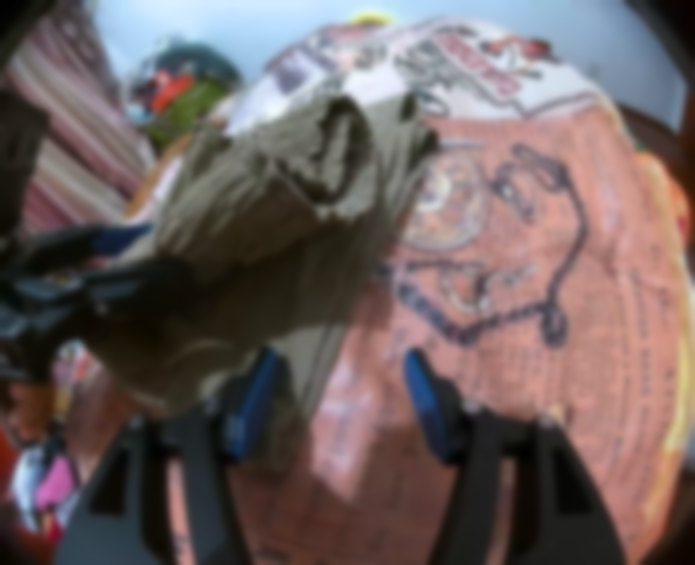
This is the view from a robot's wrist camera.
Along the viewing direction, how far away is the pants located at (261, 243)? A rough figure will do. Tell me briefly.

The depth is 0.10 m.

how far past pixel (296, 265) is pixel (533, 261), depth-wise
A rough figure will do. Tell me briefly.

That's about 0.02 m.

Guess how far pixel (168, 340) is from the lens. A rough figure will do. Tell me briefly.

Looks like 0.12 m.

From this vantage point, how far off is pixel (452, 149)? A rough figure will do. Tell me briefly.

Roughly 0.22 m.

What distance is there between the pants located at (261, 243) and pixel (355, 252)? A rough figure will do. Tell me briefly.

~0.06 m

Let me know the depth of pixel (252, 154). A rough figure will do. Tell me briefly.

0.07 m, roughly.

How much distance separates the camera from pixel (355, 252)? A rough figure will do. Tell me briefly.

I'd say 0.14 m.

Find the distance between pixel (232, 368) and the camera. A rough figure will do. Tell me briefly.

Close to 0.12 m.

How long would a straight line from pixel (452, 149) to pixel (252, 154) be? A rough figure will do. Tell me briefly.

Approximately 0.22 m.

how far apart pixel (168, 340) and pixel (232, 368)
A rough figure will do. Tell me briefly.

Roughly 0.04 m.

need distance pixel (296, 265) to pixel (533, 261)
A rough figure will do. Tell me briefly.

It comes to 0.16 m.

